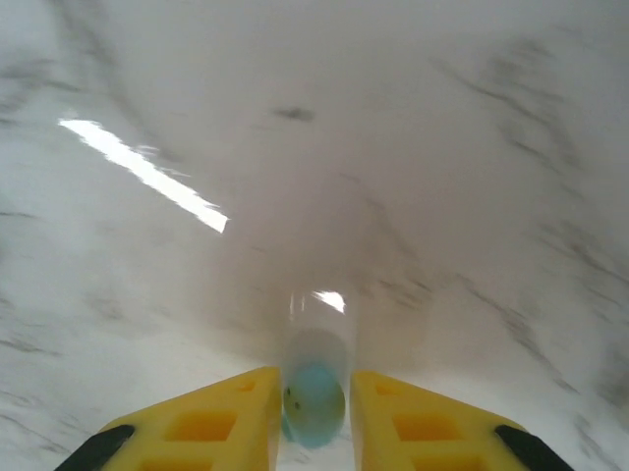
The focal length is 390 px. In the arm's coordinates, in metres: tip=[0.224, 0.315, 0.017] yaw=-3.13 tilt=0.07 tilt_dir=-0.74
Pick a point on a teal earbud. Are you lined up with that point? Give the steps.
Teal earbud: at (314, 402)
Going straight down, the gripper lands at: (320, 381)
Offset right in the picture ≈ -0.001 m
Offset up in the picture ≈ -0.003 m
Picture right, in the arm's axes = (cos(yaw), sin(yaw)) = (cos(-3.13), sin(-3.13)) = (-1.000, -0.012)
Picture up, in the arm's axes = (-sin(yaw), cos(yaw)) = (0.012, -1.000)
Move = offset right · picture right + offset up · picture up = -0.001 · (-1.000, -0.012) + (-0.003) · (0.012, -1.000) = (0.001, 0.003) m
Goal = tip + move = (0.224, 0.315) + (0.001, 0.003) = (0.225, 0.318) m
Length of the move = √(0.001² + 0.003²) = 0.003 m
Lined up (within 0.02 m)? 0.003 < 0.02, so yes
